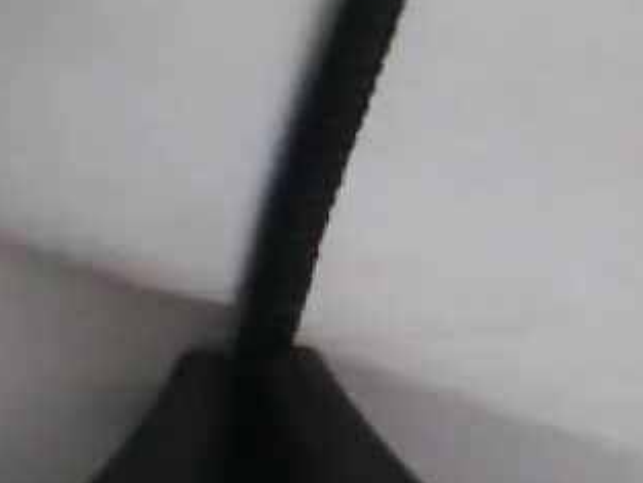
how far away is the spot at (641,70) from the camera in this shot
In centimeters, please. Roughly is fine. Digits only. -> 14
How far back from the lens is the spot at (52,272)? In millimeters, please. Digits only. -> 115
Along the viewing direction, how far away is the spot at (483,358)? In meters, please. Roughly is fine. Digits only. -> 0.14
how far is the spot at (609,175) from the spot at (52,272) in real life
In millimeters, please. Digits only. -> 75
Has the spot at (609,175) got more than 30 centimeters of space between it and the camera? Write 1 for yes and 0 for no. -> 0
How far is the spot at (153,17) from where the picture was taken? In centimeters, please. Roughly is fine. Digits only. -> 11
